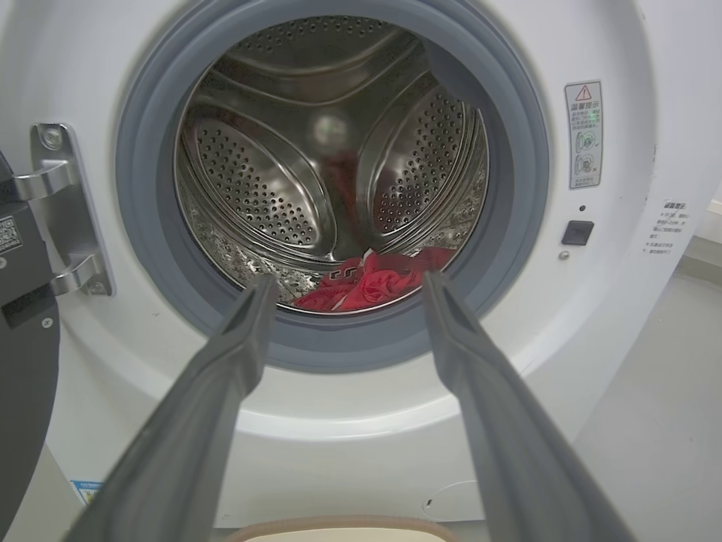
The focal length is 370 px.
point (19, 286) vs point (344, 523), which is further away point (344, 523)
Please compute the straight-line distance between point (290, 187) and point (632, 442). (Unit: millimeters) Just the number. 816
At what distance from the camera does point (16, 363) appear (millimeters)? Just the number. 248
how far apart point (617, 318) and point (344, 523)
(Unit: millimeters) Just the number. 366
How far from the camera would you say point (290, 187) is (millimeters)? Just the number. 692
